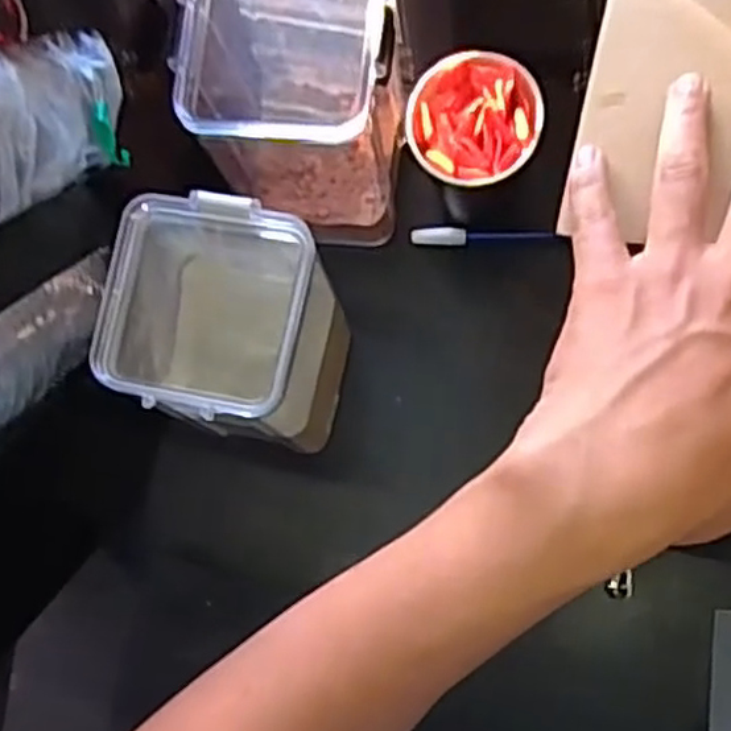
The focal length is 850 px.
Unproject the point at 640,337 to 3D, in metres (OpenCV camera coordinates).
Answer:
(0.090, -0.006, 0.285)

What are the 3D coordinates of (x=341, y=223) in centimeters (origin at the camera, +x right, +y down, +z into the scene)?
(-1.6, -8.6, 59.3)

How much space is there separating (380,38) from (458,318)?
0.20 metres

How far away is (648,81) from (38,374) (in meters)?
0.32

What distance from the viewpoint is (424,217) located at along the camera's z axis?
2.054 ft

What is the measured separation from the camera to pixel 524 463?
264 millimetres

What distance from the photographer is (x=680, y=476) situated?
25.9 cm

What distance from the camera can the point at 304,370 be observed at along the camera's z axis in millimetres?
520

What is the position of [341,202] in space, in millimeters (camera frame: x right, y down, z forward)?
(-17, -103, 615)

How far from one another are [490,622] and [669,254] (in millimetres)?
141

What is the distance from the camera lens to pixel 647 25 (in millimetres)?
371

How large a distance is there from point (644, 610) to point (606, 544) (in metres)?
0.32

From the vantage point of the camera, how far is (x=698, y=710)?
1.724 ft

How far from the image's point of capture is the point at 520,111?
538mm

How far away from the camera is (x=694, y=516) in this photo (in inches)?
10.46

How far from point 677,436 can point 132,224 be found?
32.6 cm

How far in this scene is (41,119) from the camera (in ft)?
1.33
